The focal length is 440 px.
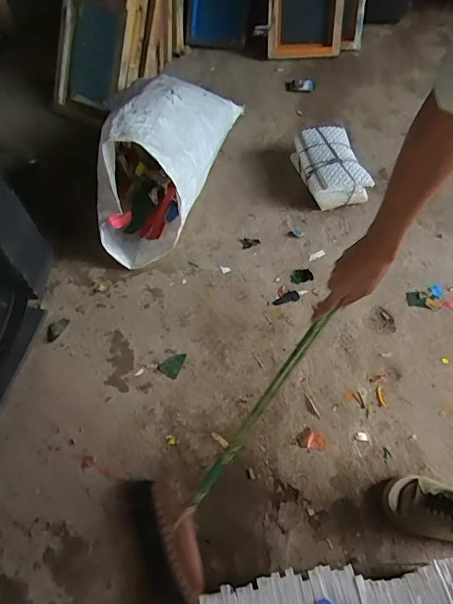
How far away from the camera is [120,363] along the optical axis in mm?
1124

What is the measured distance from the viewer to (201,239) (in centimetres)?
132.7

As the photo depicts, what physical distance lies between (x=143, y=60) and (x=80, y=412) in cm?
167.3

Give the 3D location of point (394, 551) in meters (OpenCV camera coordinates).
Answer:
(0.316, 0.470, 0.868)

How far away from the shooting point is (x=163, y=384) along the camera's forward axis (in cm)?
108.2

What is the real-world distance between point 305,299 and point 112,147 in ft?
2.092

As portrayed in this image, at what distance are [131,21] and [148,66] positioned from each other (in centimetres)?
28.5

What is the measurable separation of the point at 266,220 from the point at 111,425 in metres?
0.770

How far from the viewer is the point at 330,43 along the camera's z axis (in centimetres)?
207.1

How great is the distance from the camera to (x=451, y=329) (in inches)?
45.79

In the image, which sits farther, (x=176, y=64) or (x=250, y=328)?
(x=176, y=64)

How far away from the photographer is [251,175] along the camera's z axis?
1.836m

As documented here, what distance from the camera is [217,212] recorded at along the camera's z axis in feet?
4.650

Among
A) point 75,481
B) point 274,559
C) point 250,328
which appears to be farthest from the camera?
point 250,328

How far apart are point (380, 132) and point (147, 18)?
114.9 centimetres

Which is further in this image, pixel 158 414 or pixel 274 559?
pixel 158 414

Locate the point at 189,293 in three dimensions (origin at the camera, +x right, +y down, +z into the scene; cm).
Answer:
(-10.5, -2.6, 124.2)

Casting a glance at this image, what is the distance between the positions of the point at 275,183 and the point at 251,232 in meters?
0.668

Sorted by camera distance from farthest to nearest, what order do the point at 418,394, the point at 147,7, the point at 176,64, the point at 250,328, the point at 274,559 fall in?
1. the point at 176,64
2. the point at 147,7
3. the point at 250,328
4. the point at 418,394
5. the point at 274,559

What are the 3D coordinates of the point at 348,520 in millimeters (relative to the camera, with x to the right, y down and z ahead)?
(240, 429, 901)

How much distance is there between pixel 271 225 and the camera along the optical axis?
139.5 centimetres

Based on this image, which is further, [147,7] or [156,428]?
[147,7]

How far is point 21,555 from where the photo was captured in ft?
2.910
